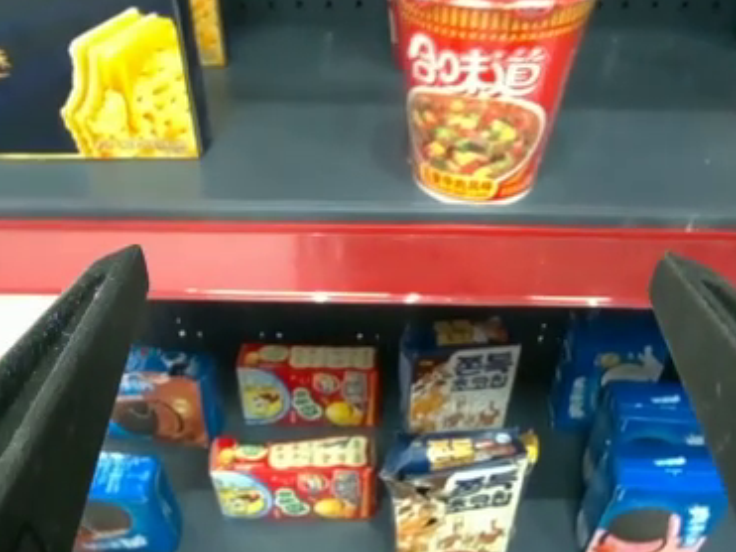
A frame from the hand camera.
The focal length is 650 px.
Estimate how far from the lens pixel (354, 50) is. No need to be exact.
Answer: 47 centimeters
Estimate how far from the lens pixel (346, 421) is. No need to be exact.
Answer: 66 centimeters
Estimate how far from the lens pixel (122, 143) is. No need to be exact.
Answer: 34 centimeters
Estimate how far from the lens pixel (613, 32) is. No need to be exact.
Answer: 51 centimeters
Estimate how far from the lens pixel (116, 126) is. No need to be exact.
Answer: 34 centimeters
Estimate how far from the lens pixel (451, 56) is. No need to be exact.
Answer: 27 centimeters
